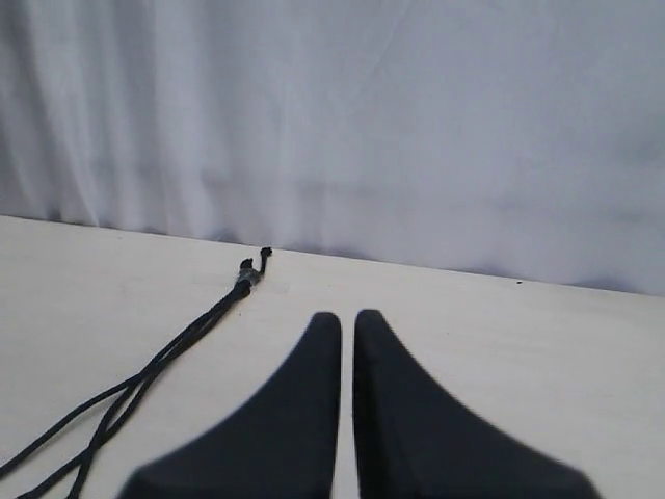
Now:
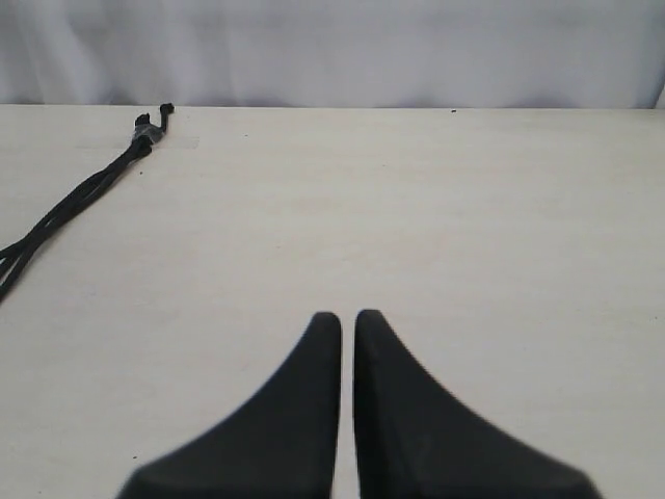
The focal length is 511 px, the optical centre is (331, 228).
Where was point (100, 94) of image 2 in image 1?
[213, 232]
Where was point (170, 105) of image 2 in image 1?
[270, 249]
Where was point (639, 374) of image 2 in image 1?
out of view
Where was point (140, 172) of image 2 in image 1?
[239, 313]
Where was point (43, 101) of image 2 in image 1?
[167, 232]
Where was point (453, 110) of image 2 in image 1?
[519, 281]
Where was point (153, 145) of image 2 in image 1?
[251, 286]
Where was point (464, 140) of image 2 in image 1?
[527, 315]
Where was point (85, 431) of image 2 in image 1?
out of view
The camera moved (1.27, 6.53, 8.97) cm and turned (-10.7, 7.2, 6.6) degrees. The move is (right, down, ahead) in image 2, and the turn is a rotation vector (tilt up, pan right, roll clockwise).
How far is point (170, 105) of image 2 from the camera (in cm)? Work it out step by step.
In image 1: (270, 249)
Lens distortion: small
Without the rotation = (270, 249) rotated by (10.7, -7.2, -6.6) degrees = (200, 163)
Shift in y = 163 - 105 = 58 px
Pixels from centre = 163 - 228 = -65 px
Depth = (focal length * move down - pixels from centre * move ahead) / shift = (511 * 6.53 - (-65) * 8.97) / 58 = (3336.83 - (-583.05)) / 58 = 3919.88 / 58 = 67.6 cm
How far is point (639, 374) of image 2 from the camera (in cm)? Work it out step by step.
In image 1: out of view, so can't triangulate
Depth ~ 33.6 cm
